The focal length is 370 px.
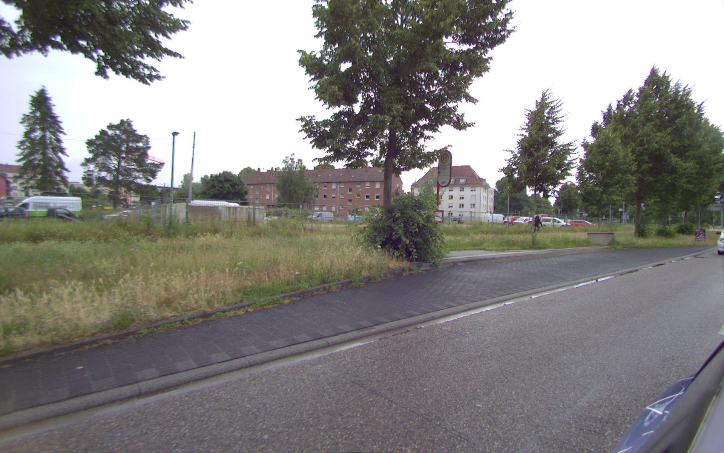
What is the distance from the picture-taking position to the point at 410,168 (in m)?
12.8

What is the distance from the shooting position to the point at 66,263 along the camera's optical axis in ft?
24.9

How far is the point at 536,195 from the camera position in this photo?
1826cm

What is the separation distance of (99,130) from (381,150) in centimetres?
7276

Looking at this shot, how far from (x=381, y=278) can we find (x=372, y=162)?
463 centimetres

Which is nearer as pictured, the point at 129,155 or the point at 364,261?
the point at 364,261

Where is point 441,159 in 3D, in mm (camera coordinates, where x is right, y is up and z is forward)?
(2858, 2044, 12628)

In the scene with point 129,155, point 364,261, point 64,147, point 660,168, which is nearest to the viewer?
point 364,261

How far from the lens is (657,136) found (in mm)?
27132

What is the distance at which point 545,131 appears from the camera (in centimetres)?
1698

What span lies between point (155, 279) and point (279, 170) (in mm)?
72157

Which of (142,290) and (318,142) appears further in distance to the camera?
(318,142)

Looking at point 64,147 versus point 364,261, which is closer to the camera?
point 364,261

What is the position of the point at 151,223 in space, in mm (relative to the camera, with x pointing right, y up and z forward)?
(-9067, -52, 16461)

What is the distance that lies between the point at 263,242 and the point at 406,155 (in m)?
5.07

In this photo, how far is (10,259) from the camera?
7791mm

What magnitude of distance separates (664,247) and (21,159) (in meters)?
77.4

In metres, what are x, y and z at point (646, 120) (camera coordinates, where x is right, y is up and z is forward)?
(22.26, 7.52, 28.79)

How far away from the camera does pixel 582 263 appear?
1322cm

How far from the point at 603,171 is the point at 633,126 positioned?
7.32m

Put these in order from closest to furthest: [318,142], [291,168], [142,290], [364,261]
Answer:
[142,290], [364,261], [318,142], [291,168]

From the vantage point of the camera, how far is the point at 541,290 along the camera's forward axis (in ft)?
26.6

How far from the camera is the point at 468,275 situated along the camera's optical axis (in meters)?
9.42
